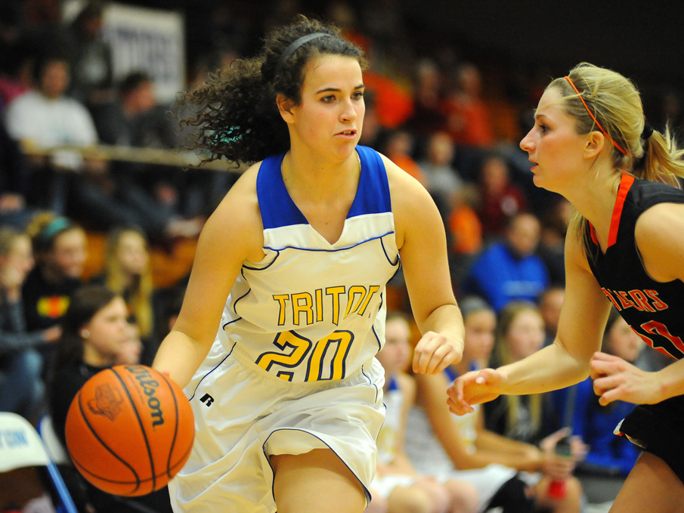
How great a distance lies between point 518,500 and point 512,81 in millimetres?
18914

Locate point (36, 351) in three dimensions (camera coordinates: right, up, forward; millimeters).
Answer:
(-2037, -635, 10248)

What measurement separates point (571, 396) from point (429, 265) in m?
4.90

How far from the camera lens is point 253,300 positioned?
5434 millimetres

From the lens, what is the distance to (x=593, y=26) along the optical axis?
1112 inches

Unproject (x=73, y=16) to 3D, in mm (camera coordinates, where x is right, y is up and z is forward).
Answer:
(-2554, 2280, 14616)

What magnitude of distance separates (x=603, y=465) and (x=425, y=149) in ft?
30.0

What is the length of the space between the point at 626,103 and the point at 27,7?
10063mm

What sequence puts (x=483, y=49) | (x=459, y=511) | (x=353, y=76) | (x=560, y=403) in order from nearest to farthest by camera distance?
1. (x=353, y=76)
2. (x=459, y=511)
3. (x=560, y=403)
4. (x=483, y=49)

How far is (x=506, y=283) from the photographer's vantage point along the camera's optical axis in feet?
47.5

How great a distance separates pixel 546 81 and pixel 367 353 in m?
21.1

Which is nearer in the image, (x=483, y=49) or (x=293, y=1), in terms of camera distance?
(x=293, y=1)

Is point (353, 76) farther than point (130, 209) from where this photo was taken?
No

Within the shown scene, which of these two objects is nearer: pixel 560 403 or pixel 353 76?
pixel 353 76

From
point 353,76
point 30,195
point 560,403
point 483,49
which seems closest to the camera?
point 353,76

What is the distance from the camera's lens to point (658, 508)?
16.5ft

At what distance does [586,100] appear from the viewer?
16.8ft

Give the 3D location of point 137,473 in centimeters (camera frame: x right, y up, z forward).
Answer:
(-61, -64, 455)

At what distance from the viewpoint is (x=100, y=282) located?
11.2 metres

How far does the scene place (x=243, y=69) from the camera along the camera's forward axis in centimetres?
588

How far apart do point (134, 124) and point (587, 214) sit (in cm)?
983

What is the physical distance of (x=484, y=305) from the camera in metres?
10.8

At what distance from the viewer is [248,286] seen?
18.1ft
